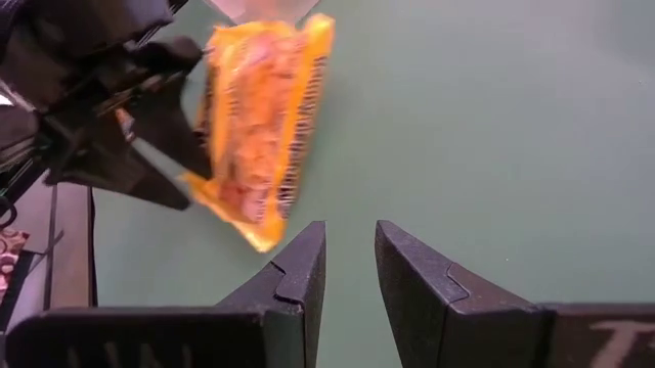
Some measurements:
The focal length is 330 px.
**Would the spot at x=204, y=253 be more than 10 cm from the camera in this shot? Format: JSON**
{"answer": true}

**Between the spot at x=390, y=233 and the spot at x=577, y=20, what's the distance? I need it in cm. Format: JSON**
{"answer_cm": 18}

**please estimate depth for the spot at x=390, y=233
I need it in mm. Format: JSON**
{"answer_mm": 97}

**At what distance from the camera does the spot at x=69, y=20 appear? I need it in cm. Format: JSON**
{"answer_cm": 17}

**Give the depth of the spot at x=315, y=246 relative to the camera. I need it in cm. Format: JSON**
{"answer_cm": 9}

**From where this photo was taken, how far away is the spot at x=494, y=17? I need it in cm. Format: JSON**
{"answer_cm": 21}

